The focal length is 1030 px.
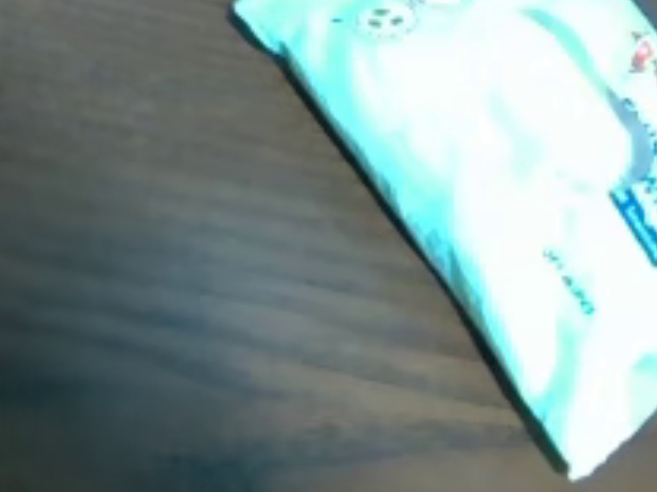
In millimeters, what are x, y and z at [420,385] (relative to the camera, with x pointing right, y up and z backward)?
(19, -30, -223)

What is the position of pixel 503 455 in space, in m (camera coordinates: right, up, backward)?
(0.036, -0.044, -0.222)

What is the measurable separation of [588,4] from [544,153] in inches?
1.43

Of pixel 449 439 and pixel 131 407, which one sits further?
pixel 449 439

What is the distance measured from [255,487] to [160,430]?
0.85 inches

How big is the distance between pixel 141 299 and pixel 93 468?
37 mm

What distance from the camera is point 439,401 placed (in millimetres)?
223

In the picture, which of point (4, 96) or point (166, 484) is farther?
point (4, 96)

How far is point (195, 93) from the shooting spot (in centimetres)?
23.5

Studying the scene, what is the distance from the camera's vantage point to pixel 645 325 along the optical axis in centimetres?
21.7

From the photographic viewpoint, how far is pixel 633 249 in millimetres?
216

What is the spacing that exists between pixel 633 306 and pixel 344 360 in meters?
0.057

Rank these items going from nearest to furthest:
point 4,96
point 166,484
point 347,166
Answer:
point 166,484
point 4,96
point 347,166

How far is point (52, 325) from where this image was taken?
0.197 metres

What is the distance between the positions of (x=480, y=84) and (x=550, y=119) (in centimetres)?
1.6

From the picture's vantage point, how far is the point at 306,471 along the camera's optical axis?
204mm

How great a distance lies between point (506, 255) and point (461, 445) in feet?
0.133

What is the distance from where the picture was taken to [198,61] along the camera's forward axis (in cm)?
24.0

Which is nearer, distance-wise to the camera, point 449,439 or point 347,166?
point 449,439

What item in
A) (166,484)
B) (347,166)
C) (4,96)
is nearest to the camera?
(166,484)

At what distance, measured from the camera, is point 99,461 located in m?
0.189

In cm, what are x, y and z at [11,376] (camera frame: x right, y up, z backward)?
(-6.1, -2.5, -19.0)

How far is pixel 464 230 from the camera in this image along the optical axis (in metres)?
0.218
